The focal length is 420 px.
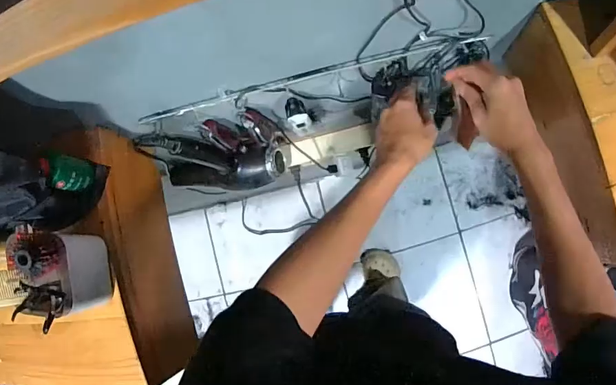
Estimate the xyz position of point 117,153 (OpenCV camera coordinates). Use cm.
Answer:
(-25.8, -4.4, 53.0)

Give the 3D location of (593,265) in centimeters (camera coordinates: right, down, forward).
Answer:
(27.4, 8.3, 34.2)

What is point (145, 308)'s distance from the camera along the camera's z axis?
504 mm

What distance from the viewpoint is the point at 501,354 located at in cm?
121.5

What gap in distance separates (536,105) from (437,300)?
0.857 m

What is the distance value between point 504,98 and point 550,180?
0.325ft

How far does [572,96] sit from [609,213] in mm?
154

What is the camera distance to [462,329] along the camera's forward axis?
1.234m

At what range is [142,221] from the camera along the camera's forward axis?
549mm

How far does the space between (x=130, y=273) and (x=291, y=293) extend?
258 mm

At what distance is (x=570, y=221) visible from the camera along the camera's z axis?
1.188 ft

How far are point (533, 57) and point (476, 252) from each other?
0.872 metres

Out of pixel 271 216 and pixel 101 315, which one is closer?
pixel 101 315

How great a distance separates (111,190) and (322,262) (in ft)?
0.970

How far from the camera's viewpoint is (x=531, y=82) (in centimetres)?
54.2

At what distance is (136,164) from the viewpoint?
56.9cm

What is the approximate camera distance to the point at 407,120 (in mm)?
472

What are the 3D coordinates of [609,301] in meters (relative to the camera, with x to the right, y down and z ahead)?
(0.286, 0.120, 0.326)

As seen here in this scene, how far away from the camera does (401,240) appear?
4.239ft
